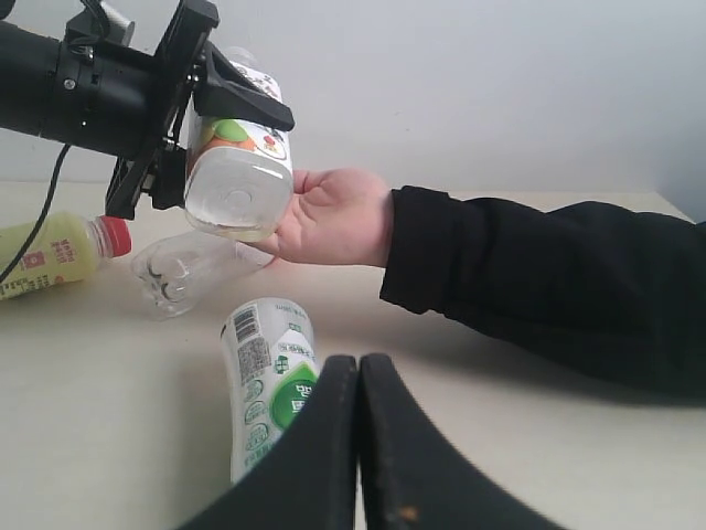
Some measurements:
end effector tip to the green-white bottle seen at (270, 375) distance: 20.0 centimeters.
